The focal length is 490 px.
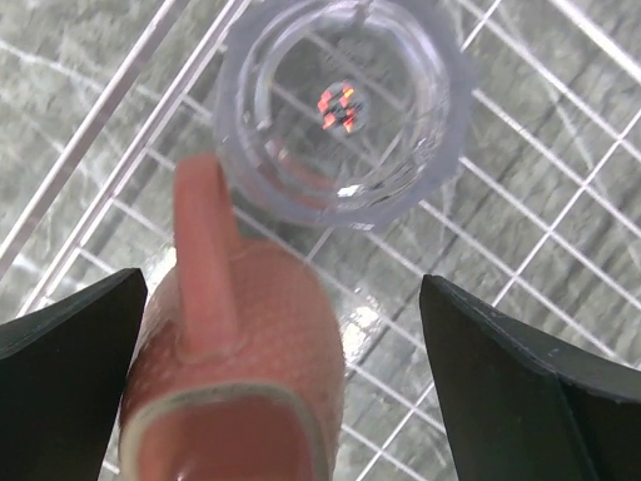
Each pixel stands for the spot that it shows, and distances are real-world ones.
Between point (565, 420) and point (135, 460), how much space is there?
9.4cm

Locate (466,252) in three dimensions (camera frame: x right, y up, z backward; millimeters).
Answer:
(80, -6, -274)

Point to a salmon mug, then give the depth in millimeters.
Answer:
[234, 398], 117 millimeters

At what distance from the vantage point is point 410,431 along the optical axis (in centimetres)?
28.9

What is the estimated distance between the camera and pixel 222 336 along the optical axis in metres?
0.123

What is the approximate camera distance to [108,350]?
121 millimetres

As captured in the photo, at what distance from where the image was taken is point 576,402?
68mm

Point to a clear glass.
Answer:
[337, 110]

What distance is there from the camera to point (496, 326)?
0.102 m

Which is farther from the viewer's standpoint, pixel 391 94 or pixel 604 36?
pixel 604 36

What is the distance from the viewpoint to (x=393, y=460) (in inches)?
11.49

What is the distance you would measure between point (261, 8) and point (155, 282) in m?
0.176

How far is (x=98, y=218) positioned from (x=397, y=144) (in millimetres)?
181

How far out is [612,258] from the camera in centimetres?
28.4

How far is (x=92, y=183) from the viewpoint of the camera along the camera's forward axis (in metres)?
0.245

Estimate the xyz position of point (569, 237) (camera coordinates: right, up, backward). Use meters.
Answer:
(0.139, 0.002, -0.279)

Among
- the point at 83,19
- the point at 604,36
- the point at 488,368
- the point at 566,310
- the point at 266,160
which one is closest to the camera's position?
the point at 488,368

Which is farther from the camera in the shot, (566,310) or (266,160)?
(566,310)

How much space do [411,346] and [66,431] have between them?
0.208m
